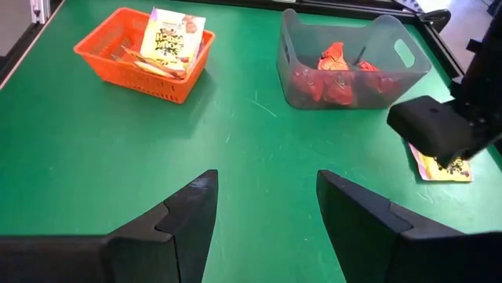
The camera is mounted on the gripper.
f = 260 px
**What's the distance from the claw tips to the yellow candy packet at (457, 173) in millimeters?**
353 mm

